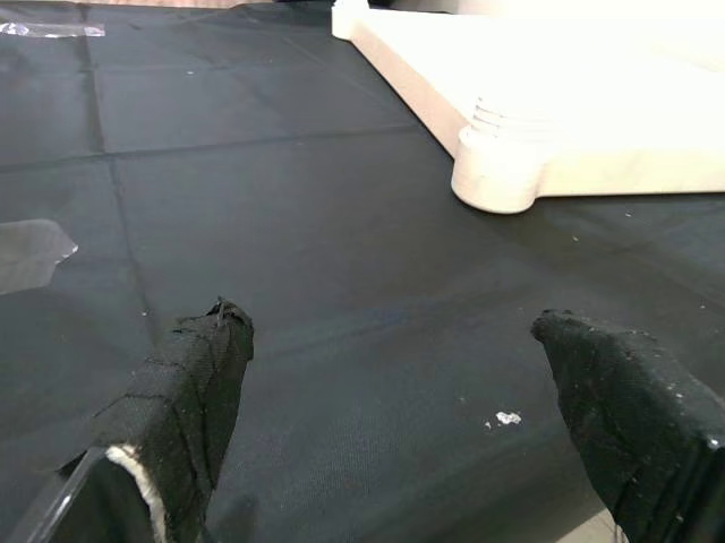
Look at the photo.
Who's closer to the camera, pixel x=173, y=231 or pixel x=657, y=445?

pixel x=657, y=445

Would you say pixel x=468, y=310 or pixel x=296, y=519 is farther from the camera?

pixel x=468, y=310

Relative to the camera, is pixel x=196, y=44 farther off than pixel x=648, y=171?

yes

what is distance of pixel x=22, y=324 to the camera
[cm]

about 17.9 centimeters

